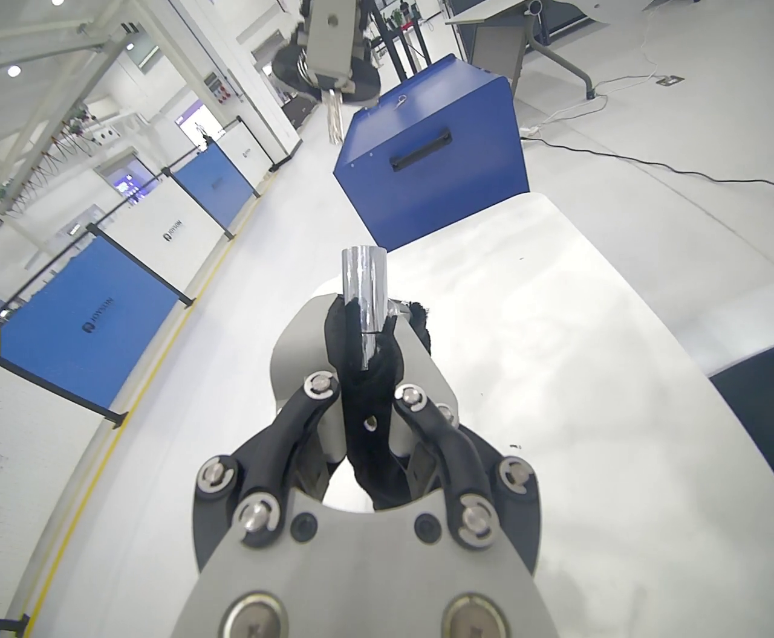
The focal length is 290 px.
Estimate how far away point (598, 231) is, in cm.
121.8
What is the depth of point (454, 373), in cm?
43.5
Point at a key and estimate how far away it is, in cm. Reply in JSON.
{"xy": [335, 119], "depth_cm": 14.0}
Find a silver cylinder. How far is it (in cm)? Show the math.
Location: (362, 297)
Edge pixels: (363, 245), (366, 366)
Apparent size = sqrt((366 - 363)^2 + (366 - 245)^2) = 121 px
True size ≈ 5.1 cm
Distance = focal length * true size / apparent size = 290 * 5.1 / 121 = 12.2 cm
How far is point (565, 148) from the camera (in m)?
1.692
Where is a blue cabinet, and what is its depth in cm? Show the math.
Location: (435, 168)
Edge pixels: (341, 187), (514, 112)
Apparent size = sqrt((514 - 341)^2 + (187 - 112)^2) = 189 px
True size ≈ 40.6 cm
Distance = focal length * true size / apparent size = 290 * 40.6 / 189 = 62.3 cm
